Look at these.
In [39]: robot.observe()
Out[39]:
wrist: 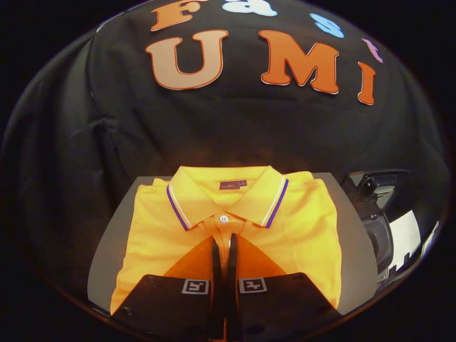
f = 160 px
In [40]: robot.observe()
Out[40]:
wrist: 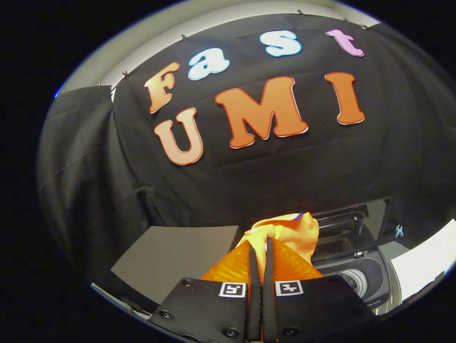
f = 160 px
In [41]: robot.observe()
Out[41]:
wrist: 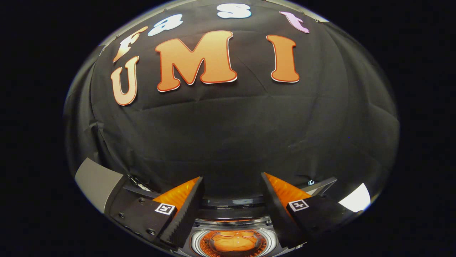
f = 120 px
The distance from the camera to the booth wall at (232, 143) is 0.623 m.
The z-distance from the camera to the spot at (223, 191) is 0.850 m.
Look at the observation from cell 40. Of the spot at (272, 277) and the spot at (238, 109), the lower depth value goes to the spot at (272, 277).
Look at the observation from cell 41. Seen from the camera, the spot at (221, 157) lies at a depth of 0.667 m.
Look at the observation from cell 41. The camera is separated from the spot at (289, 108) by 0.549 m.
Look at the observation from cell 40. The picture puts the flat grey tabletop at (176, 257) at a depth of 0.339 m.
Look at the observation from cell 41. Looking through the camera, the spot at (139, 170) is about 0.758 m away.
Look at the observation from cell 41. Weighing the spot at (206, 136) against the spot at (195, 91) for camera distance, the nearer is the spot at (195, 91).
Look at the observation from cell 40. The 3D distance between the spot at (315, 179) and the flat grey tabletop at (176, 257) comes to 0.723 m.
